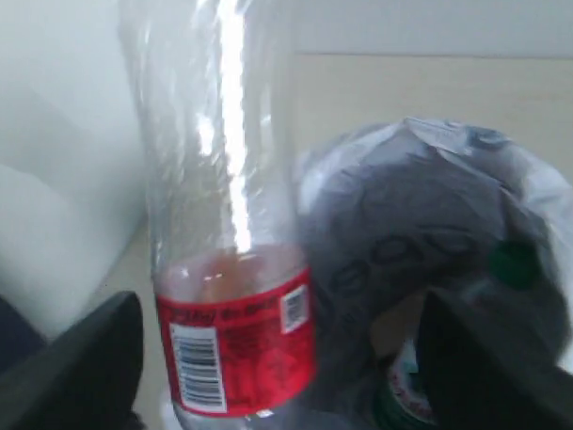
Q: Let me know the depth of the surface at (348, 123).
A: 692 mm.
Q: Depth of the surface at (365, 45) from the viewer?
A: 710 mm.
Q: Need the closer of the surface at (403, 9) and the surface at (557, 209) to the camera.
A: The surface at (557, 209).
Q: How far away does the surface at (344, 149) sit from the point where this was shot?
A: 320 mm.
